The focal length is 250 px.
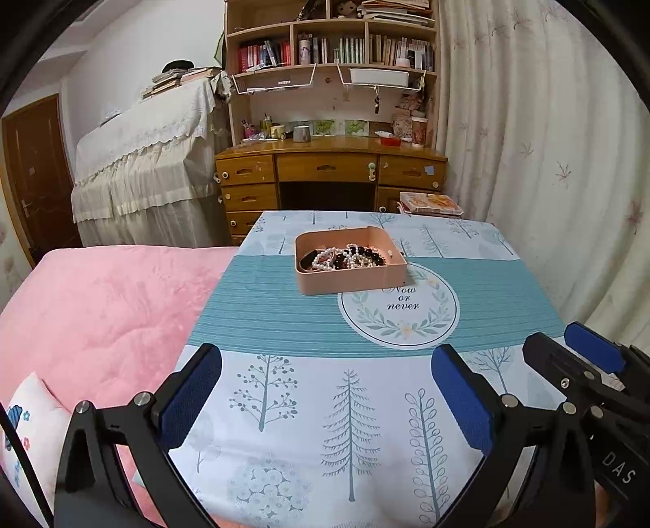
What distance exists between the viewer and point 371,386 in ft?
0.905

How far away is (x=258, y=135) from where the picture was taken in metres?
1.325

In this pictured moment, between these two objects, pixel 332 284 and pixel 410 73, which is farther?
pixel 410 73

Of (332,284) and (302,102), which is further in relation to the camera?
(302,102)

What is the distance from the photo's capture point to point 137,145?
3.501 feet

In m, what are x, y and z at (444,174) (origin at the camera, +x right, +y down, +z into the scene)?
(0.590, -0.496, 1.046)

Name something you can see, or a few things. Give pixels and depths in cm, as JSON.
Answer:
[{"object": "round wreath emblem", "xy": [400, 311], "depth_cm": 36.8}]

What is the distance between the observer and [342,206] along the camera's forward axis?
144.1 cm

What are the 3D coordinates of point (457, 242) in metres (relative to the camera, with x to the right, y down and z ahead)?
(0.312, -0.078, 0.521)

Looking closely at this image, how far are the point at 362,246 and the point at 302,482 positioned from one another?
1.286ft

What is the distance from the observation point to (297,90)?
50.39 inches

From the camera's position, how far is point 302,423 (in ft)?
0.794

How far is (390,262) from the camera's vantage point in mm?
451

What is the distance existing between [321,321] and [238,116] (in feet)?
4.752

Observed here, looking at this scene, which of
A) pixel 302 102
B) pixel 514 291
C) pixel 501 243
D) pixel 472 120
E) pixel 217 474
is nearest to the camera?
pixel 217 474

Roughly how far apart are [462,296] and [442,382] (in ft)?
1.137

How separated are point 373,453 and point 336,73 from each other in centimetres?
174.3

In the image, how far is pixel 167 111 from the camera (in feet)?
3.317
